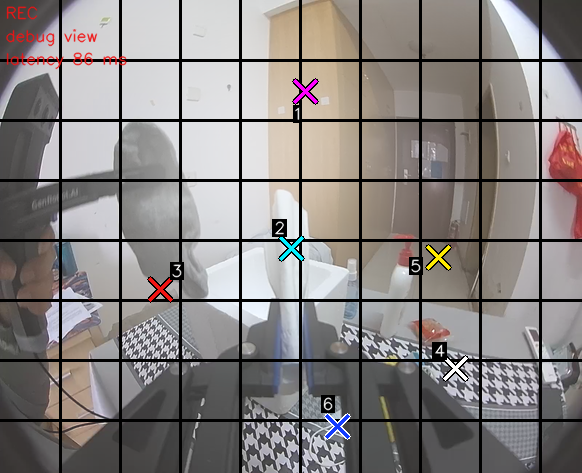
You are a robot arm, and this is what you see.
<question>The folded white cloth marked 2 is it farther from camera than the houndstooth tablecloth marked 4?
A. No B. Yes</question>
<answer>A</answer>
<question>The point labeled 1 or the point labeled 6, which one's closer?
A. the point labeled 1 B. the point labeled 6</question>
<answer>B</answer>
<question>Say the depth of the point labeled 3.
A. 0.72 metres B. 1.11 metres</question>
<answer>B</answer>
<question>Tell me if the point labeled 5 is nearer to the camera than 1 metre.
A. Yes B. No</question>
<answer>B</answer>
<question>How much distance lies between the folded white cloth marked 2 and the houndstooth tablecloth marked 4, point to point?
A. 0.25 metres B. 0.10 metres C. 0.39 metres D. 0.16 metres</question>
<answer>C</answer>
